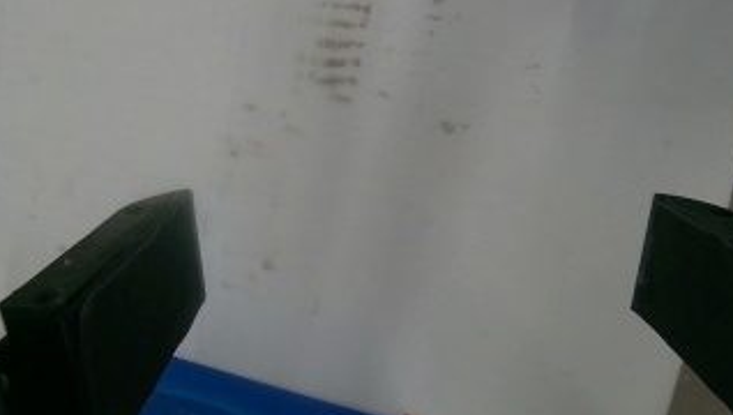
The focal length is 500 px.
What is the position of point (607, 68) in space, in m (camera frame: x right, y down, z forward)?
(0.136, -0.079, 0.280)

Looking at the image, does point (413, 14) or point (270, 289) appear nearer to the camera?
point (413, 14)

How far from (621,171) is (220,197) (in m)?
0.246

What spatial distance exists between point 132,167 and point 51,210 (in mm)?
73

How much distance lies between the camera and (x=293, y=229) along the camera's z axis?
1.057 feet

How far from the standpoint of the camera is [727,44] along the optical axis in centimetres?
26.8

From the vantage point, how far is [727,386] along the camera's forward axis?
0.075 meters

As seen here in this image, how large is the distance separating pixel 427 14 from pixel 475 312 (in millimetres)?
182

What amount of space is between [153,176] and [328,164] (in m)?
0.122

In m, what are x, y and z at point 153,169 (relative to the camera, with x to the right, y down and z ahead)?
(-0.143, -0.026, 0.336)

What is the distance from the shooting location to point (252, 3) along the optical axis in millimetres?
311

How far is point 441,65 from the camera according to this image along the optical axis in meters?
0.295

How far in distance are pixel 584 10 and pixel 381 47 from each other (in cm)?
11.7

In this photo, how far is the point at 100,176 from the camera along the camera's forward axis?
1.127 ft

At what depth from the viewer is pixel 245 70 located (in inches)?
12.46

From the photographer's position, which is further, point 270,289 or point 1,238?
point 1,238

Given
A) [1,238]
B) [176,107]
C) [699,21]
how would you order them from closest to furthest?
1. [699,21]
2. [176,107]
3. [1,238]

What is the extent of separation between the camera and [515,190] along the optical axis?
0.296m

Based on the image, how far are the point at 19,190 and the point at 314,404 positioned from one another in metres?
0.258

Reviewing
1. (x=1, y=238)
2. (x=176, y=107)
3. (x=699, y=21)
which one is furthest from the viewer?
(x=1, y=238)

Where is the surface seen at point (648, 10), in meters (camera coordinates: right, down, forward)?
(0.157, -0.110, 0.273)

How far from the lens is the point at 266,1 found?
0.310 m
